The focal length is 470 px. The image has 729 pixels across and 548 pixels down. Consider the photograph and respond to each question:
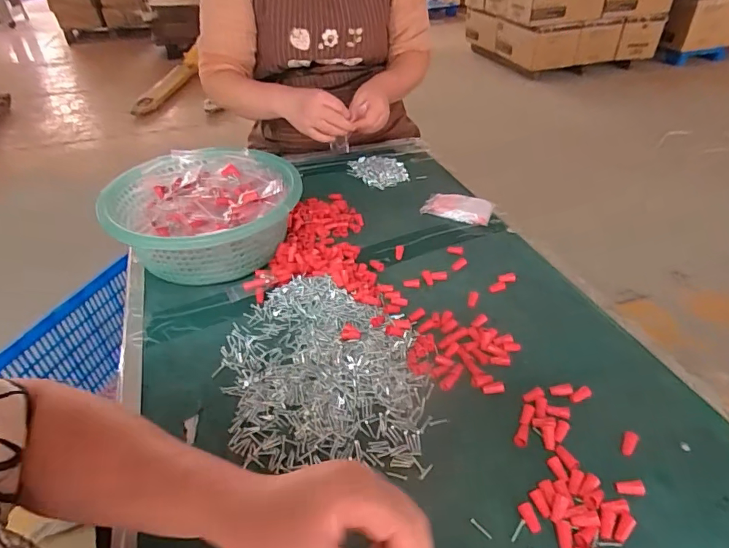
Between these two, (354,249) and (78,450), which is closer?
(78,450)

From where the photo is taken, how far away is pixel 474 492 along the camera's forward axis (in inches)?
16.33

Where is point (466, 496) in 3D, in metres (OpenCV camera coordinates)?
(0.089, 0.195, 0.412)

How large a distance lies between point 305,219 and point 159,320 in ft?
0.925

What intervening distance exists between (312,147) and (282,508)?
918 millimetres

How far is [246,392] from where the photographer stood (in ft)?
1.683

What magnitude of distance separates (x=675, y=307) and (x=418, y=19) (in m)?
1.652

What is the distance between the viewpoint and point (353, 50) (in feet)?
3.378

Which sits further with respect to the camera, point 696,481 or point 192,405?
point 192,405

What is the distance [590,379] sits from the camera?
1.709 ft

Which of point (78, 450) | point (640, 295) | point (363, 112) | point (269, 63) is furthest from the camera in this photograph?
point (640, 295)

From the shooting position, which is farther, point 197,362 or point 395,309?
point 395,309

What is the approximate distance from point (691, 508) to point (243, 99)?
93.9 centimetres

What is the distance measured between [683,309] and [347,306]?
1.909m

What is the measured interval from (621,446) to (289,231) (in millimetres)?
531

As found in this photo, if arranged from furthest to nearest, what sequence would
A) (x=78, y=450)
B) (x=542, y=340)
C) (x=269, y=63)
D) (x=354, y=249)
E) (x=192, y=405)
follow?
(x=269, y=63), (x=354, y=249), (x=542, y=340), (x=192, y=405), (x=78, y=450)

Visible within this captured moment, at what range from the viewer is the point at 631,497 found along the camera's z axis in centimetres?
41.4

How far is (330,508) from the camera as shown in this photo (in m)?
0.253

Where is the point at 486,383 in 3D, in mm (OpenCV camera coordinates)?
(132, 119, 509)

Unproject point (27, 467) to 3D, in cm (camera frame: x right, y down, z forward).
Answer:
(-22.7, 13.0, 31.5)

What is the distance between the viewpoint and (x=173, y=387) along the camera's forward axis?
52.7cm

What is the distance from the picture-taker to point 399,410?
493 millimetres

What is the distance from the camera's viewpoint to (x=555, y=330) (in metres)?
0.580
